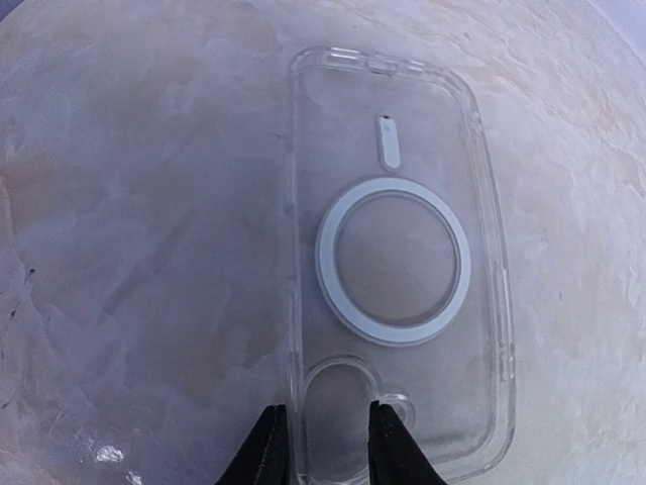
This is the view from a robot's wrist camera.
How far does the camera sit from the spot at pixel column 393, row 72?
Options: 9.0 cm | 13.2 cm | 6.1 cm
13.2 cm

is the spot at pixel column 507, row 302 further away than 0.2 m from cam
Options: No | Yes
No

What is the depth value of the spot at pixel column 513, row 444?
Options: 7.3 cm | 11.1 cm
11.1 cm

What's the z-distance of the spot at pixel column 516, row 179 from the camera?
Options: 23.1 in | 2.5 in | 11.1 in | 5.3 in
5.3 in

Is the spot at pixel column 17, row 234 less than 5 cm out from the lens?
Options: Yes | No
No

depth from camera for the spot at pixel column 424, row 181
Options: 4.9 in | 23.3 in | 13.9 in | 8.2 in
4.9 in

